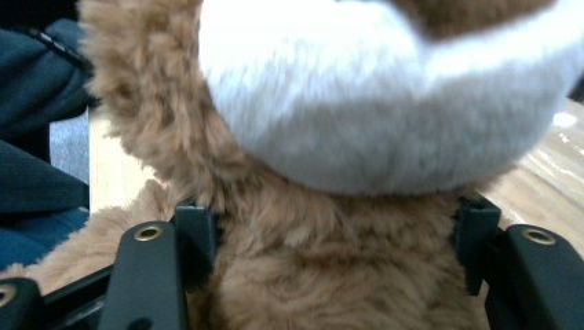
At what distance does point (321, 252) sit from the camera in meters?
0.070

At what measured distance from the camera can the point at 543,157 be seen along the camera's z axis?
0.323 m

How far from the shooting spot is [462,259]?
74 millimetres

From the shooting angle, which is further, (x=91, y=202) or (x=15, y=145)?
(x=15, y=145)

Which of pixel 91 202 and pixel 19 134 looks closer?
pixel 91 202

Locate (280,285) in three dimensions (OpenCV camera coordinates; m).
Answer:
(-0.003, 0.028, 0.070)

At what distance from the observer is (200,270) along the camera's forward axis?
73 millimetres

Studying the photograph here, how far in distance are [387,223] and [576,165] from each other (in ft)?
1.221

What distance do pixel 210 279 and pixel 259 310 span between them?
1.4cm

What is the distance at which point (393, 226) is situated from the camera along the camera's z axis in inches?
2.78

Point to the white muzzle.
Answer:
[384, 103]

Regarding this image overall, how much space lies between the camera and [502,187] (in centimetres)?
28.5

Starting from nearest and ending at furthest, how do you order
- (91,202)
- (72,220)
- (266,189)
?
(266,189), (91,202), (72,220)

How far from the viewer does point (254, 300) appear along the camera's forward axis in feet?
0.228

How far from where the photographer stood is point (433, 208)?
0.072m

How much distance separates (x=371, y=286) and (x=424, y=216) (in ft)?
0.069

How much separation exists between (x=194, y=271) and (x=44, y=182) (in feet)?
0.962

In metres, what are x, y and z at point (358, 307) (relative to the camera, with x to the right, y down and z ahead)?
(0.015, 0.033, 0.068)
